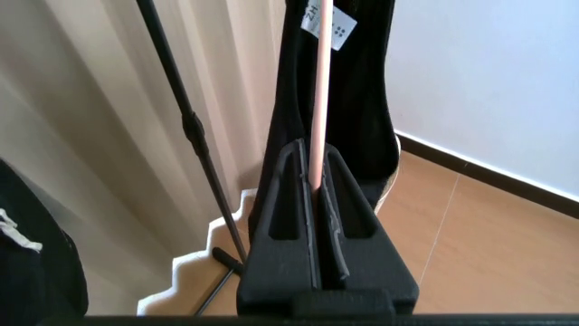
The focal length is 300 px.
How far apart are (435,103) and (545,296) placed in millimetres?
821

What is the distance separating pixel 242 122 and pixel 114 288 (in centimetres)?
66.0

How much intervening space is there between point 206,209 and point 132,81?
0.607 meters

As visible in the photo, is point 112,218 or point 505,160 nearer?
point 112,218

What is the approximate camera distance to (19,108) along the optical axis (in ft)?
1.705

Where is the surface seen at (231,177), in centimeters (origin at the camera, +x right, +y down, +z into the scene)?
(-21.0, 5.4, 113.0)

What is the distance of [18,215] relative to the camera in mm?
398

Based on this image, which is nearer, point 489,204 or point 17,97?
point 17,97

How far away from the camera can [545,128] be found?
1.084 meters

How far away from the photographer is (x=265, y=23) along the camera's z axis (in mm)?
918

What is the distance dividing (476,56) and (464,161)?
0.497m

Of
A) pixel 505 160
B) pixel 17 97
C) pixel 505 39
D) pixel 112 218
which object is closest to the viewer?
pixel 17 97

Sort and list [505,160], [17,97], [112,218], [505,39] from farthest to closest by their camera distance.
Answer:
1. [505,160]
2. [505,39]
3. [112,218]
4. [17,97]

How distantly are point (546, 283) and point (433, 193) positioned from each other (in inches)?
19.69

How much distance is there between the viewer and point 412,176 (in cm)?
142.2

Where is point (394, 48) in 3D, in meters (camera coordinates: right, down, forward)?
(0.458, -0.481, 1.219)

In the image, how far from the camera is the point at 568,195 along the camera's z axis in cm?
119.3

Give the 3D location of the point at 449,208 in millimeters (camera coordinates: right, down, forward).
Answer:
(727, 203, 1288)

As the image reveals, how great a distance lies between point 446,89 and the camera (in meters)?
1.202

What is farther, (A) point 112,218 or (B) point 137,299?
(B) point 137,299

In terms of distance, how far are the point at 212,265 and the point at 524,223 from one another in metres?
1.318

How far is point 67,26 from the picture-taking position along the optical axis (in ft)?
1.626

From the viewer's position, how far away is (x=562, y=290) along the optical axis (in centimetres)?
104.1
